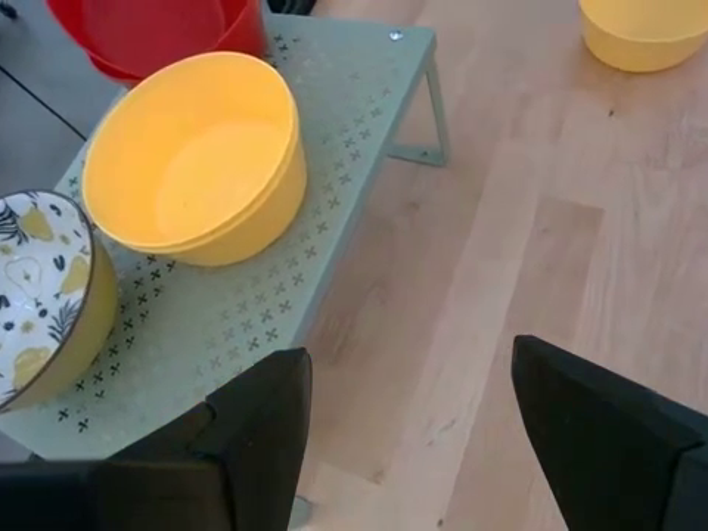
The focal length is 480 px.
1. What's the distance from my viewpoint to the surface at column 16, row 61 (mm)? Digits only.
2141
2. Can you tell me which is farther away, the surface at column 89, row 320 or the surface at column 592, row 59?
surface at column 592, row 59
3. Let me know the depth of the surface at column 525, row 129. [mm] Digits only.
410
